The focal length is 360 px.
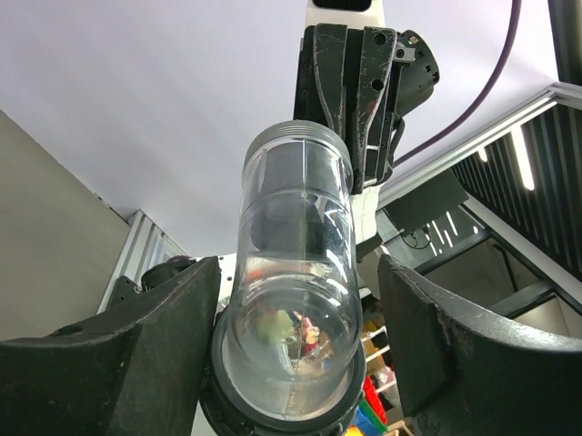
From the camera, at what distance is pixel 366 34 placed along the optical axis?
226mm

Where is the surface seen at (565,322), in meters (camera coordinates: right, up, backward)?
(2.493, -0.966, -3.249)

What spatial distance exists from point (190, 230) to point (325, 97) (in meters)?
0.686

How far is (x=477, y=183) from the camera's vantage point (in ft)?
14.772

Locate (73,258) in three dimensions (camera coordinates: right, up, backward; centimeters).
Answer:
(-34.0, -6.1, -53.8)

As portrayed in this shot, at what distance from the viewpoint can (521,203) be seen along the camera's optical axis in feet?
11.920

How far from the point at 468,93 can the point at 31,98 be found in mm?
846

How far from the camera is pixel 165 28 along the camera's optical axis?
1.929 ft

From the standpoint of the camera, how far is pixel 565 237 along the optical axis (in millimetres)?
3207

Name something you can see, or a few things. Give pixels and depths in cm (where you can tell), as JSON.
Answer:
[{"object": "dark collar", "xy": [270, 427]}, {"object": "tube", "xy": [295, 210], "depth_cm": 14.0}]

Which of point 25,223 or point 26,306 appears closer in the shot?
point 26,306

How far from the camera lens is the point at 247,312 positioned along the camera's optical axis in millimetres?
119

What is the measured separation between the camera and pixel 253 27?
0.609m

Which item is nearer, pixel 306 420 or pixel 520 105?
pixel 306 420

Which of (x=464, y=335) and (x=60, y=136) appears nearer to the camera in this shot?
(x=464, y=335)

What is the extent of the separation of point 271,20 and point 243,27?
0.165 feet

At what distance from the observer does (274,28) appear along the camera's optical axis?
2.019 feet

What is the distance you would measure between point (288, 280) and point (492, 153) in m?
4.351
